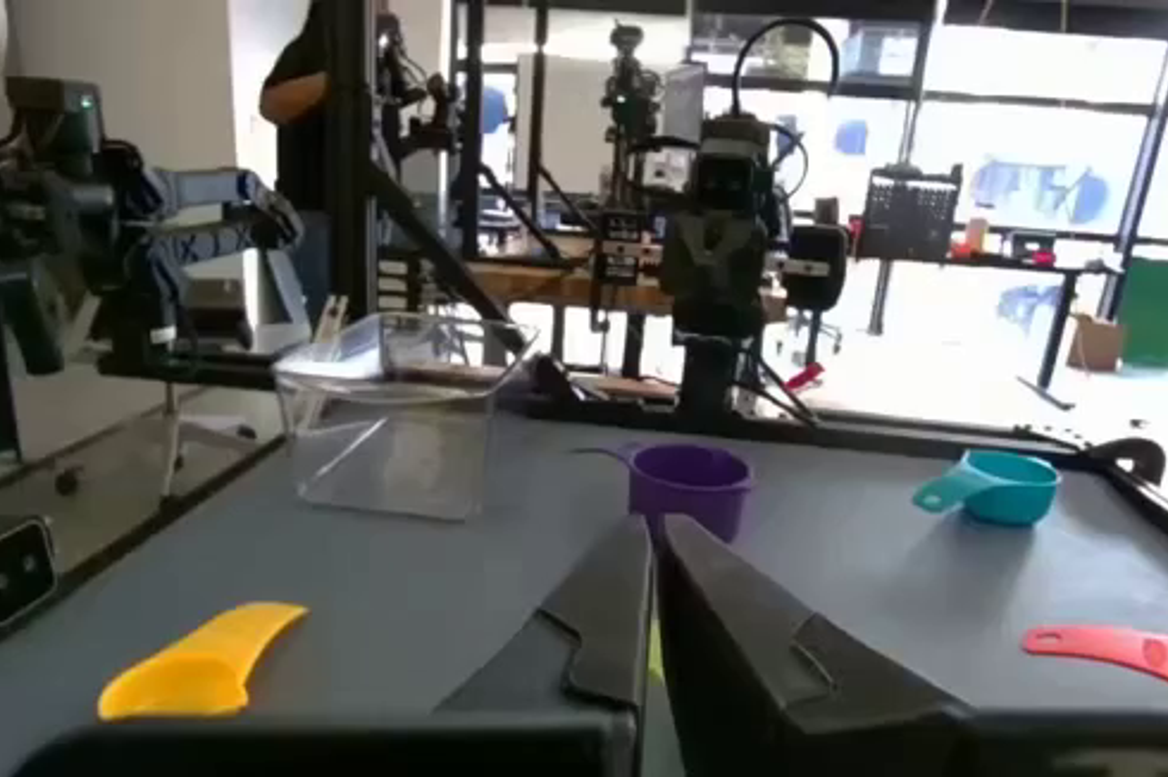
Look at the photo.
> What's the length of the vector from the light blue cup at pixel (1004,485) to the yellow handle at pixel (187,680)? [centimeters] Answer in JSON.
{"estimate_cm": 54.2}
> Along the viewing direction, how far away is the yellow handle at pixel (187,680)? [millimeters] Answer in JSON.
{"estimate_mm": 328}
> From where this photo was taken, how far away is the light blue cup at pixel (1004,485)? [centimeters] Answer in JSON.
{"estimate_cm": 57.4}
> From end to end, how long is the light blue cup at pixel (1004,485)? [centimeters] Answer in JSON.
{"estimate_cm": 8.9}
